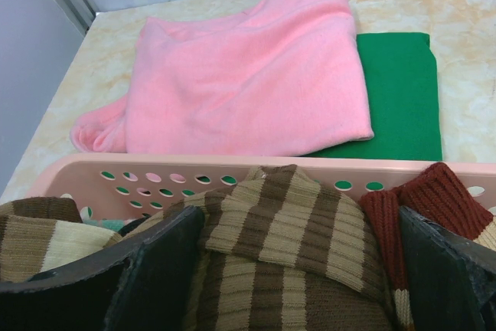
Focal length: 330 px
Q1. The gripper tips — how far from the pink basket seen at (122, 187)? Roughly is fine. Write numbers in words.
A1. One hundred fourteen millimetres

